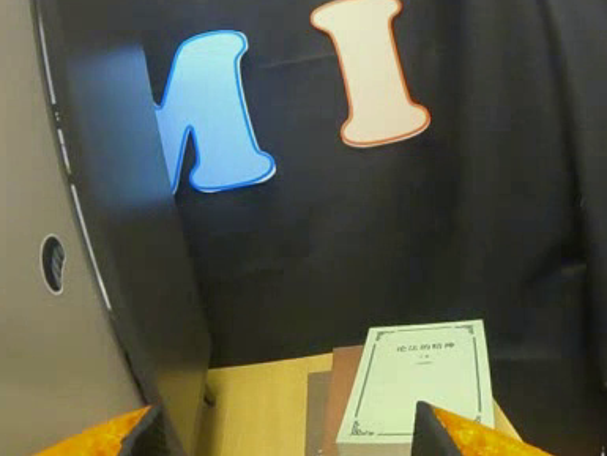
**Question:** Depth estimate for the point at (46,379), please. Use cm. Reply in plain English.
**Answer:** The camera sees the point at (46,379) at a depth of 26.2 cm.

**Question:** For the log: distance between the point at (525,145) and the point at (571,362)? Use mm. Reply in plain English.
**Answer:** Going straight from the point at (525,145) to the point at (571,362) covers 451 mm.

